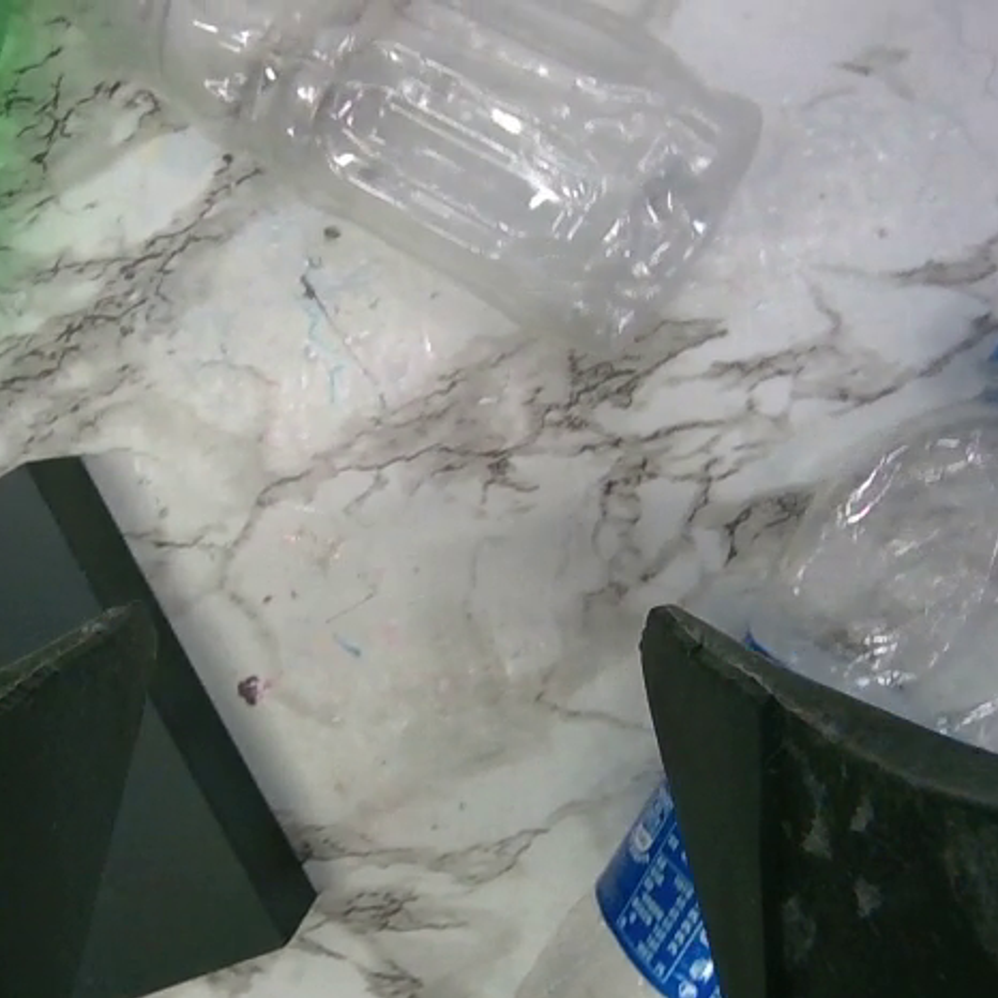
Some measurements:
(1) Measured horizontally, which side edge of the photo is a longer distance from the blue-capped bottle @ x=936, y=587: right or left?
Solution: Left.
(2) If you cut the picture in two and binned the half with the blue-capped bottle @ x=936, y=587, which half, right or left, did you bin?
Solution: Right.
